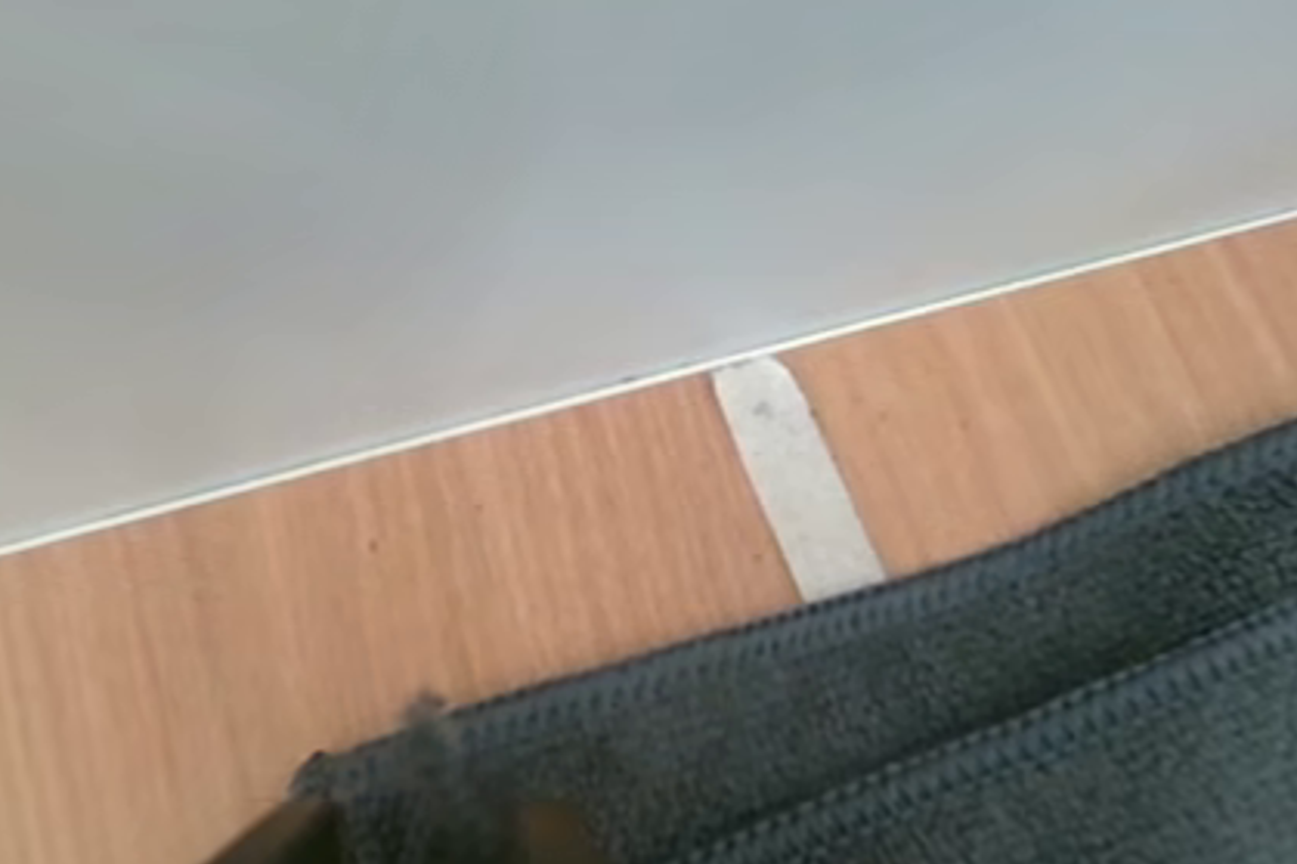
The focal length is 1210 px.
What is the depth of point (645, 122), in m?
0.11
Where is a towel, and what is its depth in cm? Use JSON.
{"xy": [1149, 803], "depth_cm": 13.7}
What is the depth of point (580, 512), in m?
0.16
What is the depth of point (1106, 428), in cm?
16.3
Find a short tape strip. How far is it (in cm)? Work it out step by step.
Position in the image: (797, 478)
Edges: (744, 359), (845, 589)
Span in the image = sqrt((845 - 744)**2 + (589 - 359)**2) = 251 px
Actual span ~ 3.4 cm
Distance = focal length * actual span / span in the image = 1210 * 3.4 / 251 = 16.4 cm
